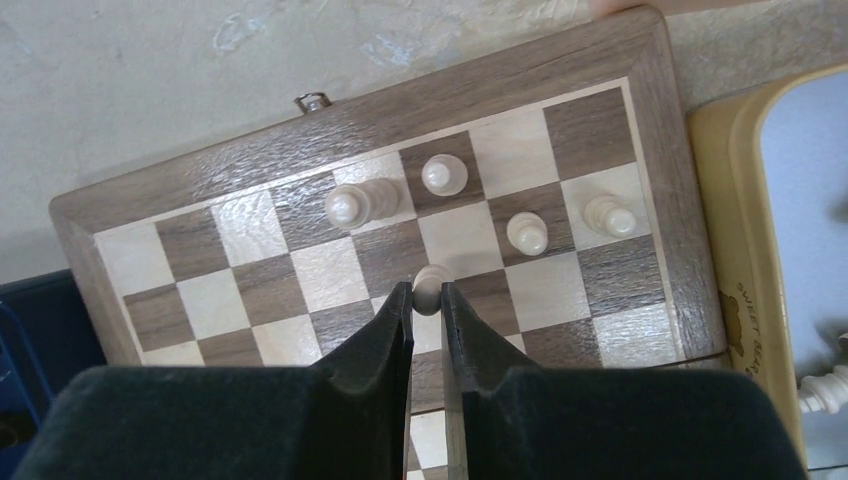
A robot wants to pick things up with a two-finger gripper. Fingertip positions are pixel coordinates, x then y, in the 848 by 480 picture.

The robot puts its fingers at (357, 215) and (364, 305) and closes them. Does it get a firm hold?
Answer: No

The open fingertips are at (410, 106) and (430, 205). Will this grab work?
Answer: No

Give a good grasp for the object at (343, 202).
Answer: [[357, 154], [383, 246]]

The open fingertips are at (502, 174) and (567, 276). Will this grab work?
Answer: Yes

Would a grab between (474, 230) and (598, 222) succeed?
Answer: No

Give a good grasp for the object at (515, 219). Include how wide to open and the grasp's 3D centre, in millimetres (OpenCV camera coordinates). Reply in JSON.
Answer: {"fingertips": [[488, 254], [565, 203]], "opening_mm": 37, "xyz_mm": [38, -7, 175]}

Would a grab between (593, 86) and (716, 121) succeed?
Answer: No

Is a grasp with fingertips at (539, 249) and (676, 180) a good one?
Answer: No

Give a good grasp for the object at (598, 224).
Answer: [[567, 195], [644, 229]]

